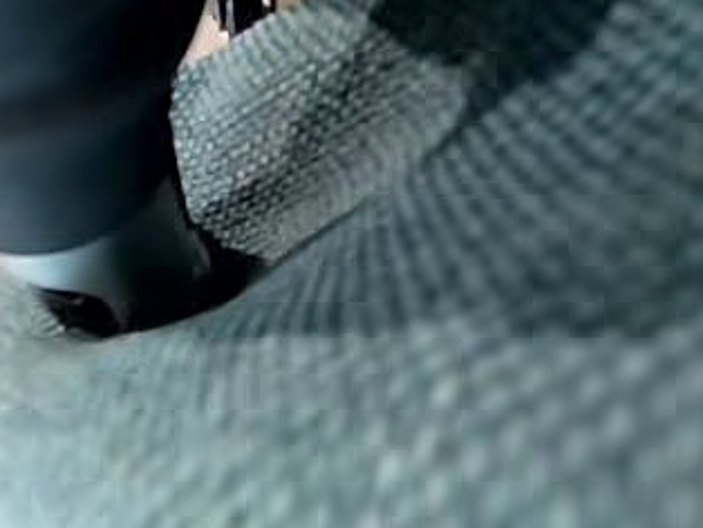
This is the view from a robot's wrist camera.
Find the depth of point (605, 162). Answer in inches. 2.7 inches or so.
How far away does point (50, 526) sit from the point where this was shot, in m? I'd estimate 0.082 meters.
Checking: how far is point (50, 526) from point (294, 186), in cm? Straight line: 5.1 centimeters.
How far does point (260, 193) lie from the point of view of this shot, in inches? 3.7 inches.
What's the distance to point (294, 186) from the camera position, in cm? 9.2 centimeters.
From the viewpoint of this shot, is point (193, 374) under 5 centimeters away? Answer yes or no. No.
